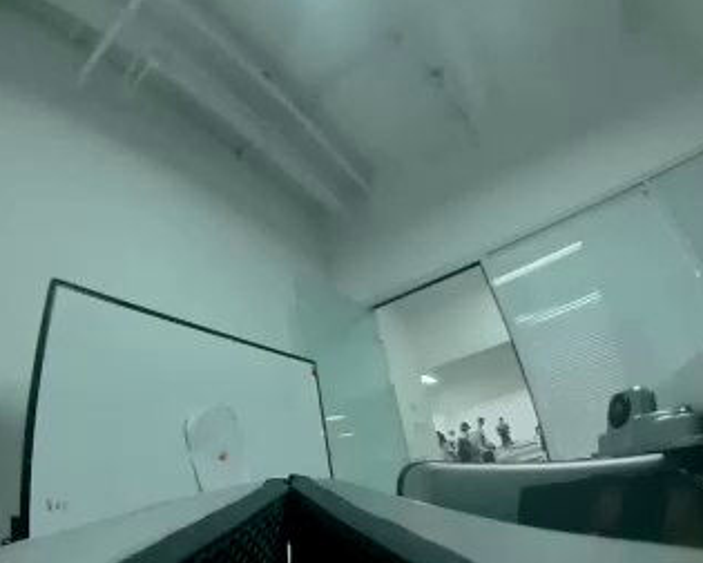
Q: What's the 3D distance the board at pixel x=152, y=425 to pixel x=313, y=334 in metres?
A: 1.37 m
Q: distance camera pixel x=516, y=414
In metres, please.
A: 2.07 m
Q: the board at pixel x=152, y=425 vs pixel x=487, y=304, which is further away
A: pixel x=487, y=304
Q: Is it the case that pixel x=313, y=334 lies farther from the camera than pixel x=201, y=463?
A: yes
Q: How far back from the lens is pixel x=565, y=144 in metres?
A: 2.36 m
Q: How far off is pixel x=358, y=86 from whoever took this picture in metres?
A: 2.40 m
